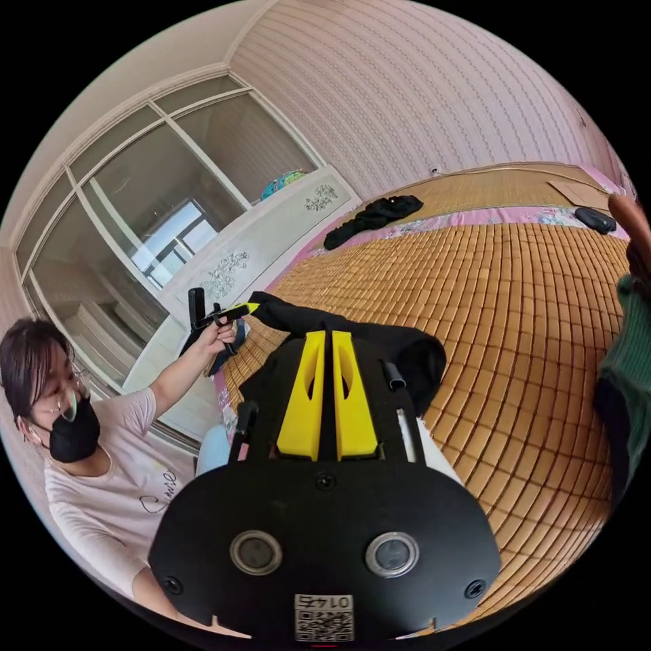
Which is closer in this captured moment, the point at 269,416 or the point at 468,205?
the point at 269,416

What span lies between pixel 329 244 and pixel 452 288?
0.86 meters

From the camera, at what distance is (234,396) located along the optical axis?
22.55 inches

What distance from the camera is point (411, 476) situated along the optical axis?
4.3 cm

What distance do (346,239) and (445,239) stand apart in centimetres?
63.5

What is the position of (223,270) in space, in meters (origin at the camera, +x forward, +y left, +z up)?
(1.140, 0.707, 0.422)

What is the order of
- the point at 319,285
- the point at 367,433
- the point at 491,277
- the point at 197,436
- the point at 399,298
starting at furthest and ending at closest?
the point at 197,436, the point at 319,285, the point at 399,298, the point at 491,277, the point at 367,433

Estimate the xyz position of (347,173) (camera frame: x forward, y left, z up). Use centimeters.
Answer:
(142.9, -18.9, 149.9)

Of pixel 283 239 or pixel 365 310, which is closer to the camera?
pixel 365 310

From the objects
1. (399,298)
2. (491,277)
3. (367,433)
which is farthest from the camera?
(399,298)

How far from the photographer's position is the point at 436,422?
0.718 ft

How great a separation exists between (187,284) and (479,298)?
57.02 inches

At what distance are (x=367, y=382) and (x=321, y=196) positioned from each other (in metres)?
1.79

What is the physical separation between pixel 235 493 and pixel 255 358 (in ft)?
2.19

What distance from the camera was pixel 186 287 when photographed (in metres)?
1.03

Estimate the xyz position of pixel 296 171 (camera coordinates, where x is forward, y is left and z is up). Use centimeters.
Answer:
(142.9, 30.4, 154.8)

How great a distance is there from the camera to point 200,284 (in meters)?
1.07

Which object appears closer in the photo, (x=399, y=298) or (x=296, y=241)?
(x=399, y=298)

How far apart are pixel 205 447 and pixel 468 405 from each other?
2.418ft

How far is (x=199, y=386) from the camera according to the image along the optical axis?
4.304 feet

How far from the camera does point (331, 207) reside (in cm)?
146.6

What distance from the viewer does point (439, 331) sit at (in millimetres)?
307

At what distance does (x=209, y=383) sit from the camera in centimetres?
135.7
